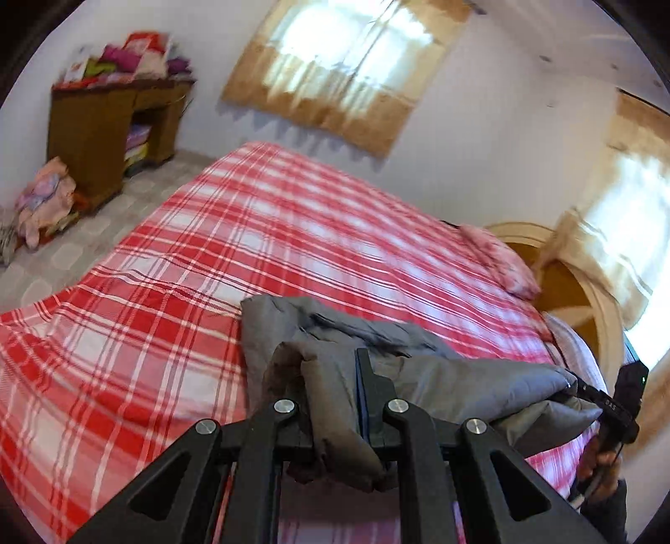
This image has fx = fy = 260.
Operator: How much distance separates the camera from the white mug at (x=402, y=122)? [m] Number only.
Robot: Not in view.
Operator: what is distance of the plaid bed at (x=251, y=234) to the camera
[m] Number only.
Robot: 0.51
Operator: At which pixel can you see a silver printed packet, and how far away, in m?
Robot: No silver printed packet visible.
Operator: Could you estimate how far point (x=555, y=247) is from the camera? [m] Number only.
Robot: 1.19
